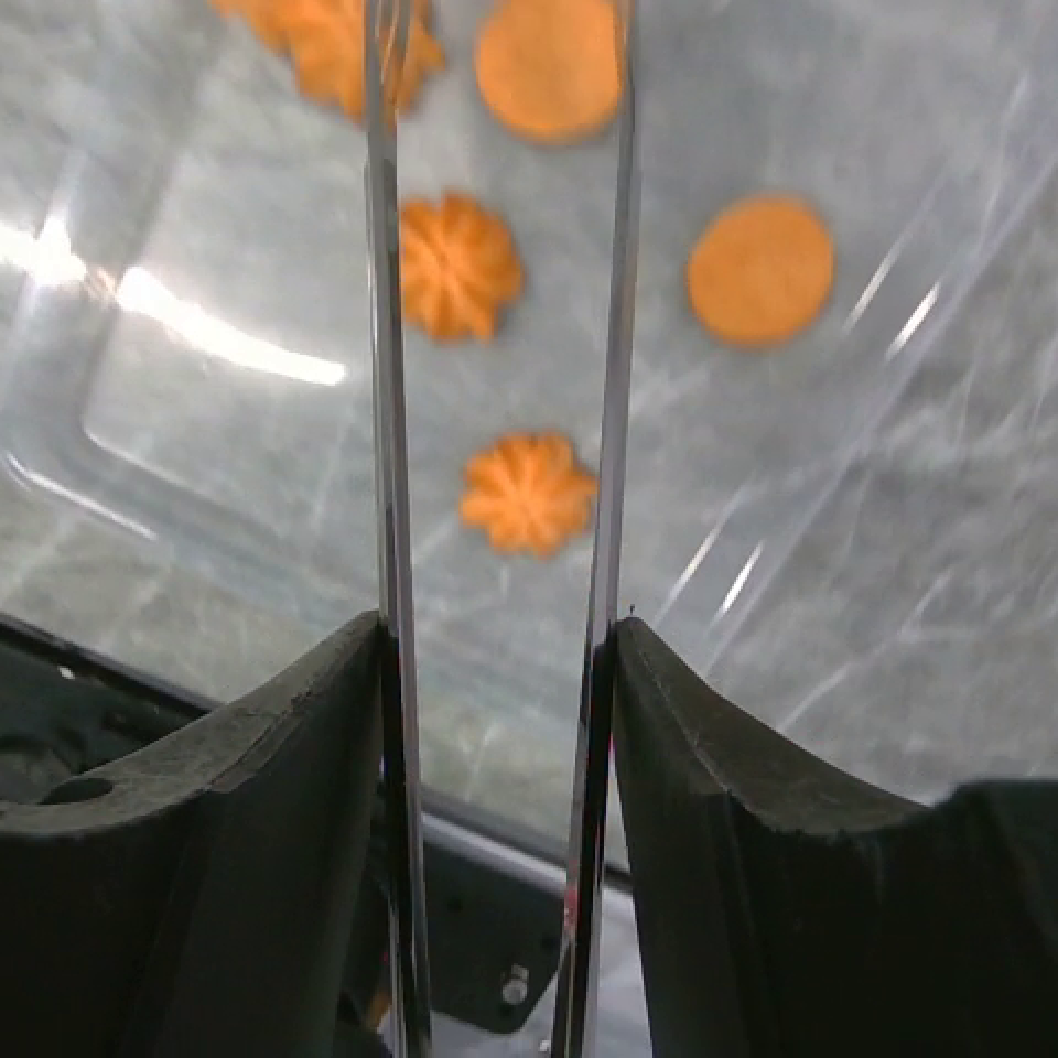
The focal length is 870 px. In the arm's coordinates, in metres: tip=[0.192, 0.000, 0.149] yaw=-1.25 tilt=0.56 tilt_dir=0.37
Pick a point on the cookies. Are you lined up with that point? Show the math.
Cookies: pixel (527, 492)
Going straight down, the gripper lands at: (529, 454)
Gap right in the picture ≈ -0.001 m
Gap up in the picture ≈ -0.011 m
Picture right, in the arm's axes = (cos(yaw), sin(yaw)) = (cos(-1.25), sin(-1.25)) = (0.315, -0.949)
Picture up, in the arm's axes = (-sin(yaw), cos(yaw)) = (0.949, 0.315)
Move = gap right · picture right + gap up · picture up = -0.001 · (0.315, -0.949) + (-0.011) · (0.949, 0.315) = (-0.011, -0.003) m
New position = tip + move = (0.192, 0.000) + (-0.011, -0.003) = (0.181, -0.003) m
Distance to move = √((-0.011)² + (-0.003)²) = 0.011 m
Lined up (within 0.02 m)? 0.011 < 0.02, so yes
